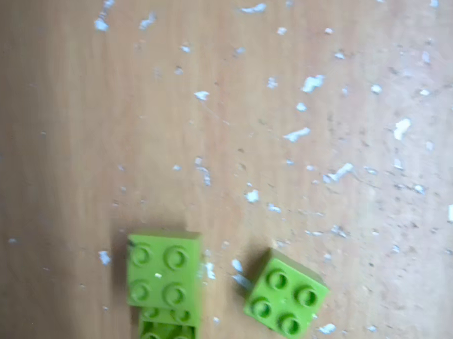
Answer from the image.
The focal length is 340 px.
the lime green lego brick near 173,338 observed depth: 17.4 centimeters
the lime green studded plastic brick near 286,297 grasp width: 3.2 centimeters
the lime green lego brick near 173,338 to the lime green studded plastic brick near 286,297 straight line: 6.1 centimeters
